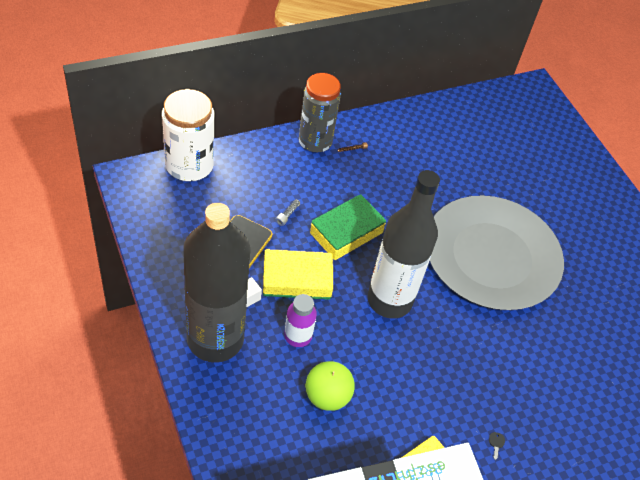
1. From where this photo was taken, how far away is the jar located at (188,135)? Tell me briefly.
About 1.38m from the camera.
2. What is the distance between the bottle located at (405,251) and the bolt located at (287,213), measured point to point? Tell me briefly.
It's about 0.30m.
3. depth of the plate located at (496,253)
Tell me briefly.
1.45m.
